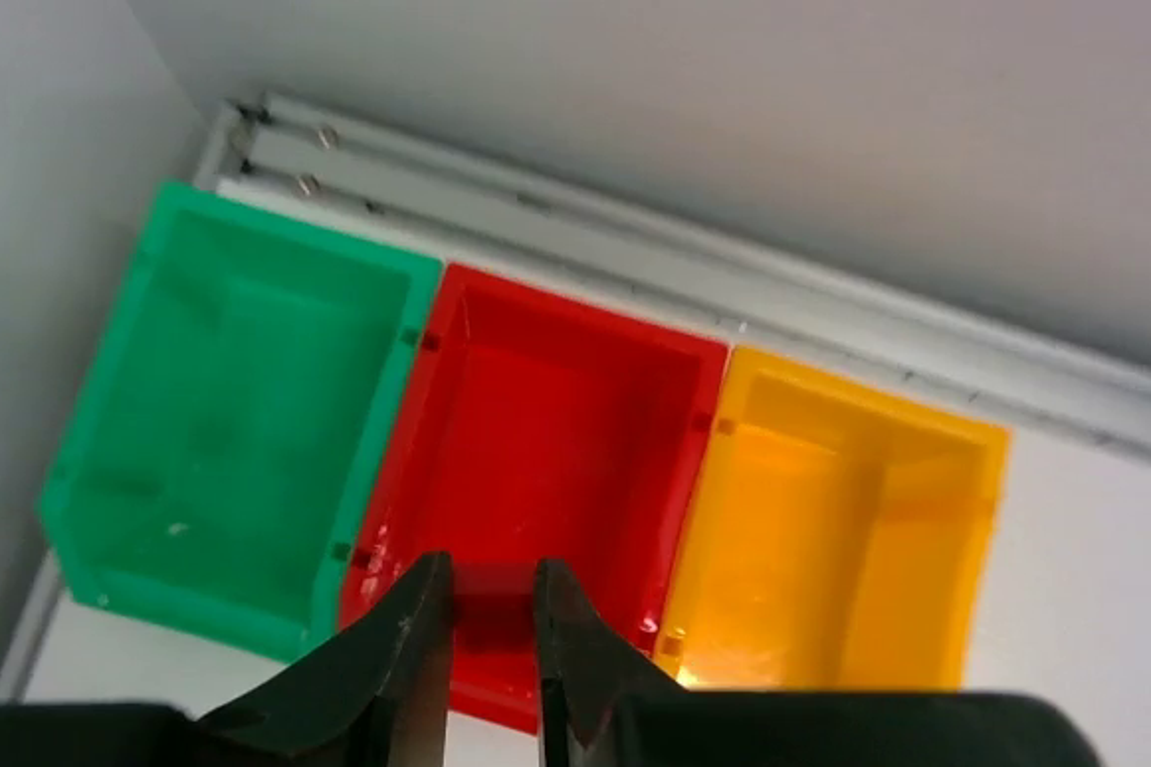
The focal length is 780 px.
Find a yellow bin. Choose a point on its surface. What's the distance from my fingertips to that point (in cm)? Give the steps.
Where the fingertips would meet: at (491, 571), depth ≈ 14.9 cm
Yellow bin: at (844, 506), depth ≈ 38.3 cm
Ahead = object depth - fingertip depth = 38.3 - 14.9 = 23.4 cm
Right of the fingertips ≈ 16.6 cm
Down from the fingertips ≈ -0.6 cm
Distance = sqrt(ahead^2 + right^2 + down^2) = sqrt(23.4^2 + 16.6^2 + (-0.6)^2) = 28.7 cm
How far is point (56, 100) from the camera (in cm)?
36.3
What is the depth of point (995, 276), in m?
0.40
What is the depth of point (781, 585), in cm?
37.7
